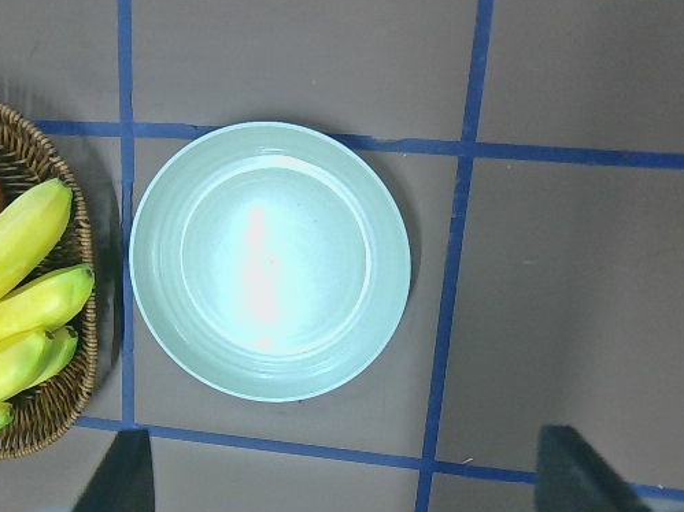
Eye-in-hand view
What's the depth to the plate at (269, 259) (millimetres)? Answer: 457 millimetres.
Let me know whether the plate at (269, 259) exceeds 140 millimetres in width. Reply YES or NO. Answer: YES.
